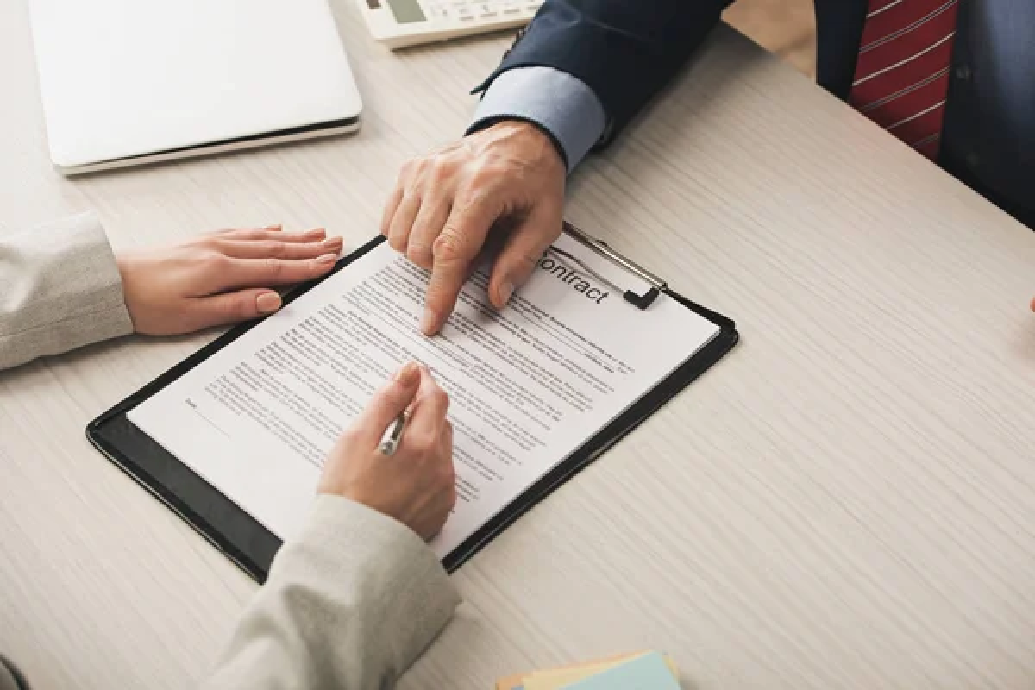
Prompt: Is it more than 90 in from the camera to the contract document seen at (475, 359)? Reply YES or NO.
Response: NO

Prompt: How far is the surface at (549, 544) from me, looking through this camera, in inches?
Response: Estimated at 38 in.

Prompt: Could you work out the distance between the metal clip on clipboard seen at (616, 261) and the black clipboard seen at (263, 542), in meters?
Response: Roughly 0.30 m.

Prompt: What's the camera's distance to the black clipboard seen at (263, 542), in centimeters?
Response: Roughly 95 cm from the viewpoint.

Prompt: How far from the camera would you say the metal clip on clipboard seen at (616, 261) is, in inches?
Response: I'd estimate 43 in.

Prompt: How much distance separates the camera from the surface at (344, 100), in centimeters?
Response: Depth: 117 cm.

